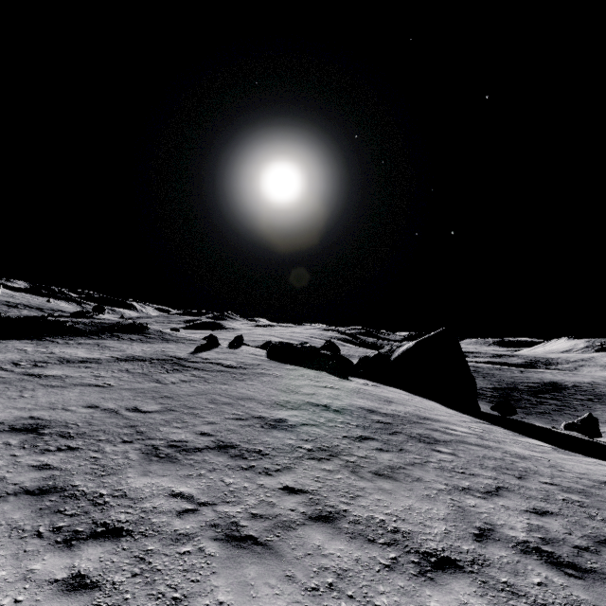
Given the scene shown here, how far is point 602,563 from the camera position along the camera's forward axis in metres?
5.55

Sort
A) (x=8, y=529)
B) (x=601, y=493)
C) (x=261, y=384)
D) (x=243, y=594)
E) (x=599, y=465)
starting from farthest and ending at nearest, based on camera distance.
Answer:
(x=261, y=384), (x=599, y=465), (x=601, y=493), (x=8, y=529), (x=243, y=594)

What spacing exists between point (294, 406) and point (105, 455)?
796 cm

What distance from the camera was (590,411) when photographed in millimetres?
43812

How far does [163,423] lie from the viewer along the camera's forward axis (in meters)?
10.7

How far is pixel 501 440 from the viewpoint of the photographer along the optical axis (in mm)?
12914

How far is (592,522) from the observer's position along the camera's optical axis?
689 centimetres

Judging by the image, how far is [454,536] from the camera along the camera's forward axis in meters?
5.96

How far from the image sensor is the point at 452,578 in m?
4.93

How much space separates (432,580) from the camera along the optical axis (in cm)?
484

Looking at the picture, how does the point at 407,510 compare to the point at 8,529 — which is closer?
the point at 8,529

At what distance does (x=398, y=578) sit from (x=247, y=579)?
2380mm

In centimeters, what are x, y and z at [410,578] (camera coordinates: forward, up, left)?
(486, -441, -172)

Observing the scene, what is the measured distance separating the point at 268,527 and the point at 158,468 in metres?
3.48

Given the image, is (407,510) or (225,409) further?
(225,409)

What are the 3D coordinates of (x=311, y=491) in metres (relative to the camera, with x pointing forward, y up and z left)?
(7.12, -4.44, -0.19)

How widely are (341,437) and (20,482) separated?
8632 millimetres

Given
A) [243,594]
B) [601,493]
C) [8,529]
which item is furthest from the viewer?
[601,493]

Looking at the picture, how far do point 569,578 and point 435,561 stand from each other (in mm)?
2242

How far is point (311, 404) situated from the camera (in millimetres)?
14906

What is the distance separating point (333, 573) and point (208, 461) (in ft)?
14.8

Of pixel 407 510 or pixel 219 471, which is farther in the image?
pixel 219 471

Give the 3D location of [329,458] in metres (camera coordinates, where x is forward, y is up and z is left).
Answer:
(8.98, -4.62, -0.80)
